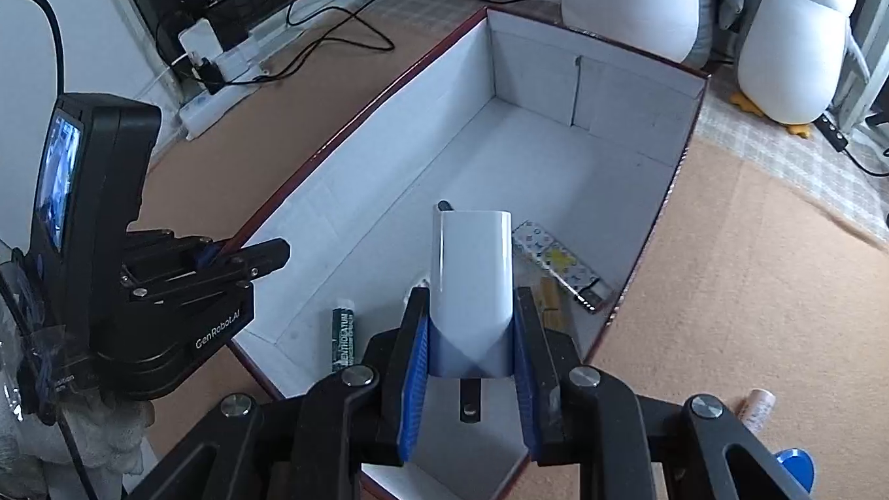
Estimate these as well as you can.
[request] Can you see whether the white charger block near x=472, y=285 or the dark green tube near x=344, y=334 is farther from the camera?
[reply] dark green tube
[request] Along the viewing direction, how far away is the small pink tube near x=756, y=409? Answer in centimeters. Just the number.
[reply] 18
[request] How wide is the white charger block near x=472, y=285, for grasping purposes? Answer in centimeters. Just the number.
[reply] 2
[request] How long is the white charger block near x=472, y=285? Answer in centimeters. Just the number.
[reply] 5
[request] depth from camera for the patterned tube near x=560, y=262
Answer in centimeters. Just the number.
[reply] 27
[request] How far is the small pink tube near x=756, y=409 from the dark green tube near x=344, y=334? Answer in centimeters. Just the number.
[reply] 28
